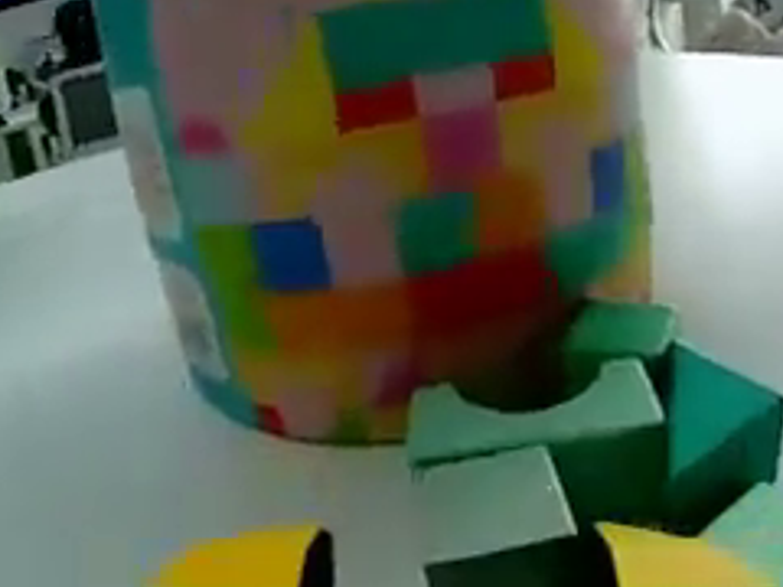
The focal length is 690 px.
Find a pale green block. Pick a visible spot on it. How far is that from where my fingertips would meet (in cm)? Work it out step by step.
Where the fingertips would meet: pixel (428, 499), depth ≈ 12.4 cm
Pale green block: pixel (614, 331), depth ≈ 18.5 cm
Ahead = object depth − fingertip depth = 18.5 − 12.4 = 6.1 cm
Right of the fingertips ≈ 5.1 cm
Down from the fingertips ≈ -2.4 cm
Total distance = √(ahead² + right² + down²) = √(6.1² + 5.1² + (-2.4)²) = 8.3 cm
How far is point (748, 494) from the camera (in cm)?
13.5
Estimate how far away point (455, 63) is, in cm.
16.6
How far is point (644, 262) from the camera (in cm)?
23.3
